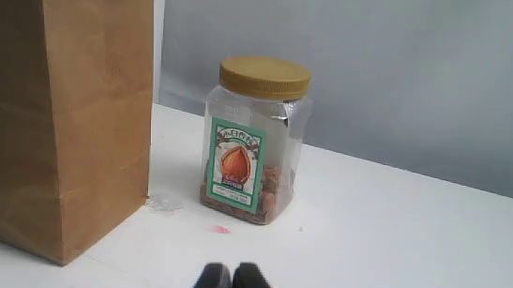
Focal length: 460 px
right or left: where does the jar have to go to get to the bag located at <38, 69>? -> left
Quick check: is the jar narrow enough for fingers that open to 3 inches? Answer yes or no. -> no
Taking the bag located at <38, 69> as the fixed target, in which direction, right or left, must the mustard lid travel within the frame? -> left
